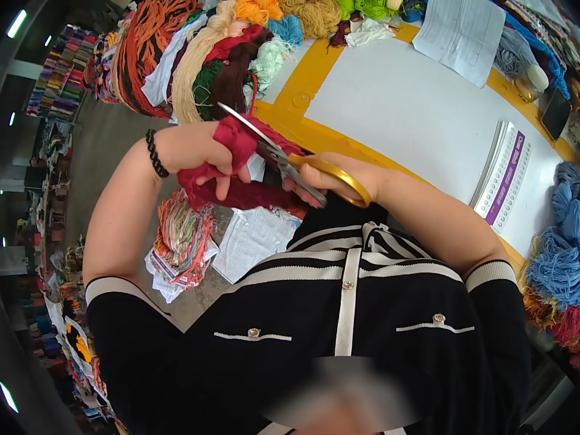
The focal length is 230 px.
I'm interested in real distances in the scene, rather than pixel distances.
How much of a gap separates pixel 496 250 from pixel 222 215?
1.30m

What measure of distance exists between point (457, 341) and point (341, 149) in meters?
0.39

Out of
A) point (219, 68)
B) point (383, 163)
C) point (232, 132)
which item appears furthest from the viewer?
point (219, 68)

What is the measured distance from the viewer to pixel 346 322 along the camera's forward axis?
0.20m

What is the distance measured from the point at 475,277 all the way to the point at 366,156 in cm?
29.9

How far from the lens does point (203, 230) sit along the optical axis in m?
1.30

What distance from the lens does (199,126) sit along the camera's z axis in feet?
0.76

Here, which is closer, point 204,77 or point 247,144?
point 247,144

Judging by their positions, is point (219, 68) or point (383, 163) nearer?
point (383, 163)

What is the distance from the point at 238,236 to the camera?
1258 millimetres

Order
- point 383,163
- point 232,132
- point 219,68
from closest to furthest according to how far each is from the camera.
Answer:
point 232,132
point 383,163
point 219,68

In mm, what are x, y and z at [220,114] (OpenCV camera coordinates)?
(-178, -262, 510)

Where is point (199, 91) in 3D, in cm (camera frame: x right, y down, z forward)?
(-23.6, -32.6, 48.2)

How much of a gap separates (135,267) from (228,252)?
1041 mm

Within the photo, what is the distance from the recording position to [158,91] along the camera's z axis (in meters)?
0.62

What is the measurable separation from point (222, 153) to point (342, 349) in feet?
0.80

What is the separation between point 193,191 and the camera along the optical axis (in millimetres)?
280

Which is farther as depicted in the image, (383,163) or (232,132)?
(383,163)

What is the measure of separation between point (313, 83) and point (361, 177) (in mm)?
324

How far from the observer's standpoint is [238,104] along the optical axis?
48.7 cm

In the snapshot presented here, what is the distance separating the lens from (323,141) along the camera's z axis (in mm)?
439

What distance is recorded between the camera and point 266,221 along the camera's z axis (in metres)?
1.21

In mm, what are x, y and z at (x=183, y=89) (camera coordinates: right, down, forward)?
(-285, -344, 482)
